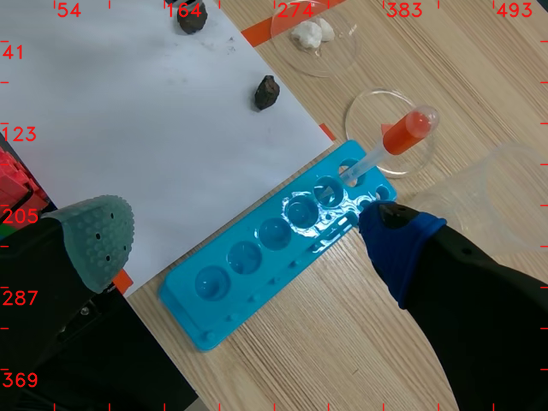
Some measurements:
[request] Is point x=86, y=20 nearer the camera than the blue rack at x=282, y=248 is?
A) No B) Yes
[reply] A
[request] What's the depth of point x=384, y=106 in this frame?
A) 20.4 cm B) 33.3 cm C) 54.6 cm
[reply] B
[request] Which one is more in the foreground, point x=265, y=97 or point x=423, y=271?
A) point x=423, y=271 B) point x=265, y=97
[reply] A
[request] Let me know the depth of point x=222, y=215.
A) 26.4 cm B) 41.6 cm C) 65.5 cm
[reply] A
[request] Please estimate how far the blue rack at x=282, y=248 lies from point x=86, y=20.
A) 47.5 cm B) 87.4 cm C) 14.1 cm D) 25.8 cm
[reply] D
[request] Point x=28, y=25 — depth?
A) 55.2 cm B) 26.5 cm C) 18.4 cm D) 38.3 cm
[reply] B
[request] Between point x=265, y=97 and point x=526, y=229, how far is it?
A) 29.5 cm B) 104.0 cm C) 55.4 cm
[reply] A
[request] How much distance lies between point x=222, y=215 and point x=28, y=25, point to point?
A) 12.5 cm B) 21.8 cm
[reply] B
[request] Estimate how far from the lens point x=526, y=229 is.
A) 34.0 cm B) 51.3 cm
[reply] A
